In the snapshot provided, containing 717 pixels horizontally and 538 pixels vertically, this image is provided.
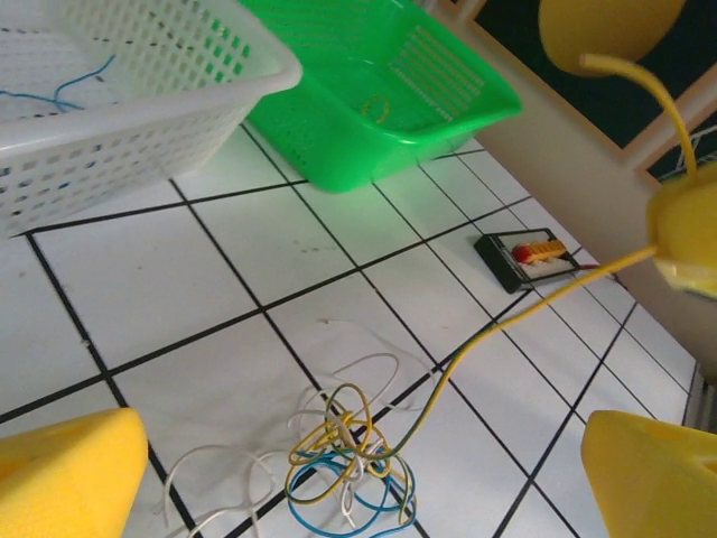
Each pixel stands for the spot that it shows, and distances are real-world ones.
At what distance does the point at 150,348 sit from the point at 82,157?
0.103 meters

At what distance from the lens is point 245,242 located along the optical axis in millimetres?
325

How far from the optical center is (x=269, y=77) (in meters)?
0.274

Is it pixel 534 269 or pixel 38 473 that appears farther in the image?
pixel 534 269

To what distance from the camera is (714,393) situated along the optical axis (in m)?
0.539

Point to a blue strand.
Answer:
(67, 84)

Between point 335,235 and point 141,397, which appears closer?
point 141,397

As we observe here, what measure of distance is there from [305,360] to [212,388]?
0.063 metres

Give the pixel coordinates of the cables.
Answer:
(344, 458)

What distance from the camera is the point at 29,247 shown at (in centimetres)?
24.5

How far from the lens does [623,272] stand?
0.643 meters

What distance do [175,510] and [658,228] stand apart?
219mm

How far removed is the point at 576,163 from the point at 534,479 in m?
0.504

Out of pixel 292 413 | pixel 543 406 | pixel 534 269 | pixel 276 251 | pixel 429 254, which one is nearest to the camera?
pixel 292 413

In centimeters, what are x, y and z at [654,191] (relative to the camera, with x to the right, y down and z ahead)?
(41.1, -11.1, 60.4)

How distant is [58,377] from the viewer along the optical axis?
8.36 inches

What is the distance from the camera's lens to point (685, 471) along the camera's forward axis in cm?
6.7

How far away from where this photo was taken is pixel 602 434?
0.289 ft

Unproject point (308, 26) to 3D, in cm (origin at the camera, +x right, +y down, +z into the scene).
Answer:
(-5.7, -29.1, 52.2)
